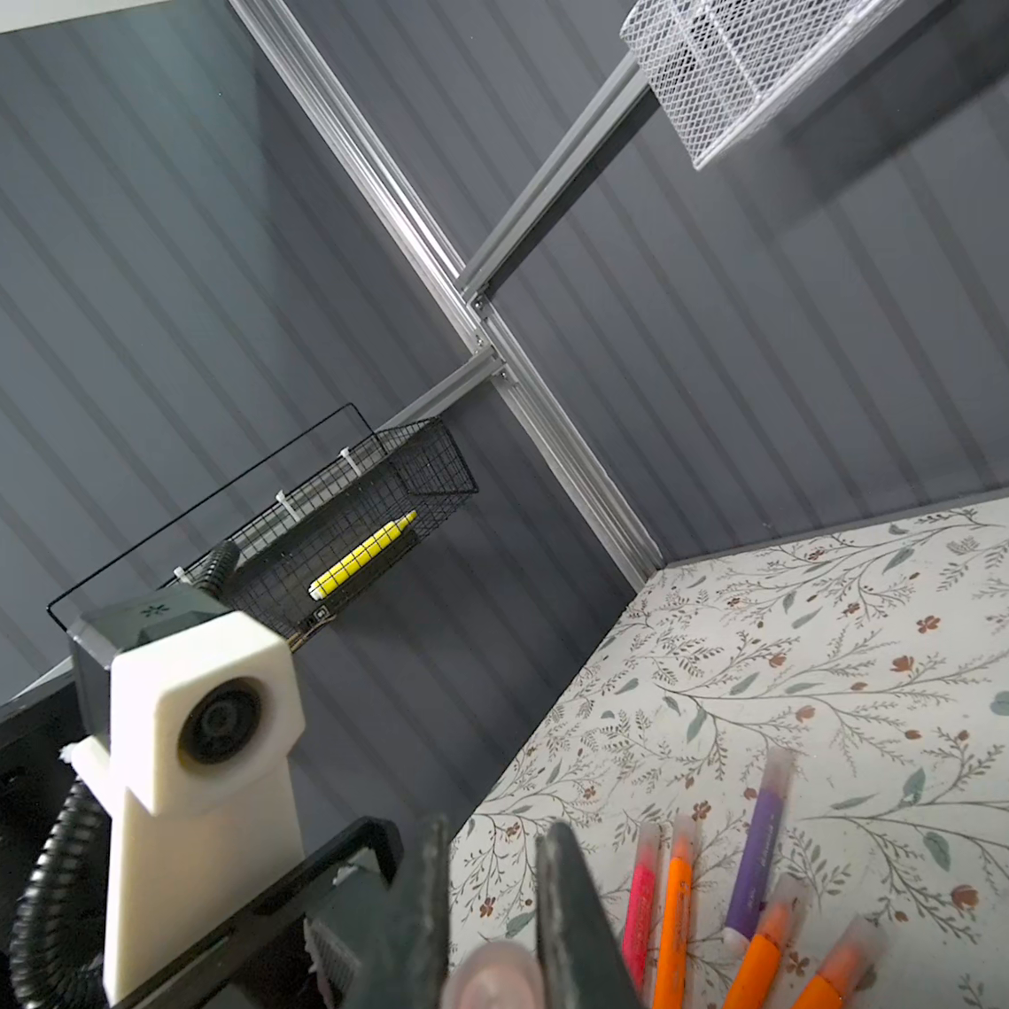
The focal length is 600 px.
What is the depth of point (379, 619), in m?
0.70
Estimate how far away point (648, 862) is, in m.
0.42
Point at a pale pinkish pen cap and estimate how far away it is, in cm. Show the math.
Position in the image: (495, 987)
Opposite edges: (440, 1002), (544, 1002)
Apparent size = 544 - 440 = 104 px
Real size ≈ 1.1 cm
Distance from the camera = focal length × real size / apparent size = 600 × 1.1 / 104 = 6.3 cm
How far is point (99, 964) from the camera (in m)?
0.16
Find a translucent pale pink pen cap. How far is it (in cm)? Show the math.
Position in the image: (861, 943)
Opposite edges: (830, 984), (877, 926)
Apparent size = √((877 - 830)² + (984 - 926)²) = 75 px
Real size ≈ 3.7 cm
Distance from the camera = focal length × real size / apparent size = 600 × 3.7 / 75 = 29.6 cm
